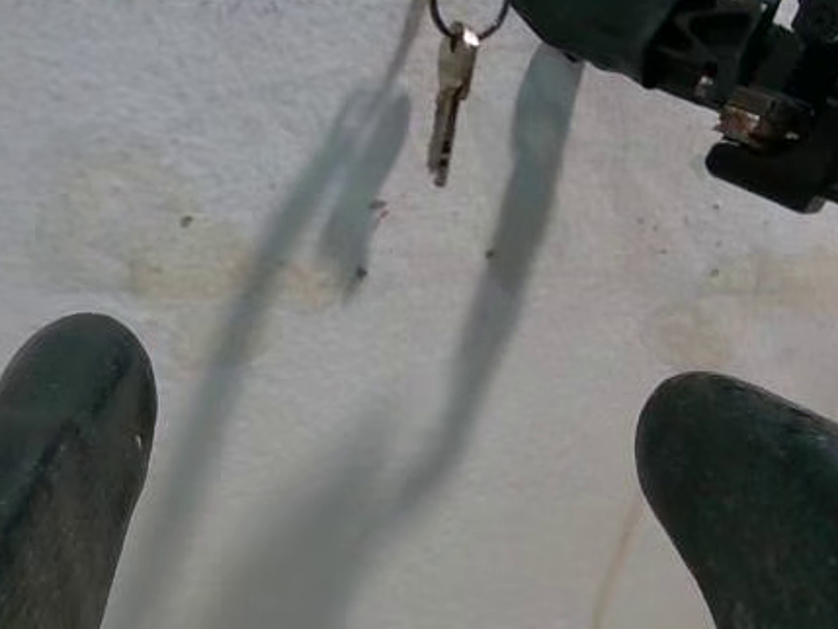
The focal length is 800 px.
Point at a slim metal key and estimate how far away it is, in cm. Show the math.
Location: (456, 59)
Edges: (432, 173), (464, 26)
Apparent size = sqrt((464 - 432)**2 + (173 - 26)**2) = 150 px
Real size ~ 4.8 cm
Distance from the camera = focal length * real size / apparent size = 800 * 4.8 / 150 = 25.6 cm
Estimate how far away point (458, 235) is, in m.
0.294
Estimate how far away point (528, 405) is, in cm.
34.4
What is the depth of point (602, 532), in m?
0.399
